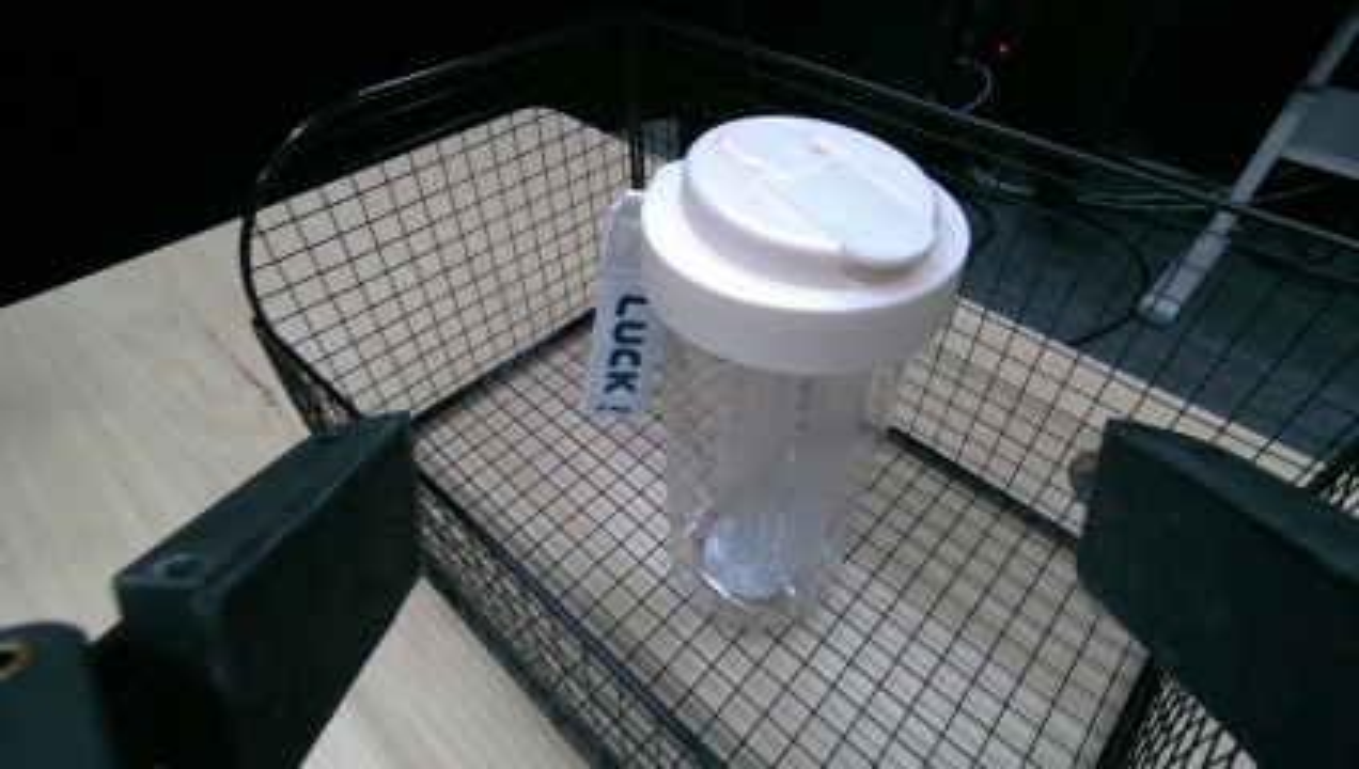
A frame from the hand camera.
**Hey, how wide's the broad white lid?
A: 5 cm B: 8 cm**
B

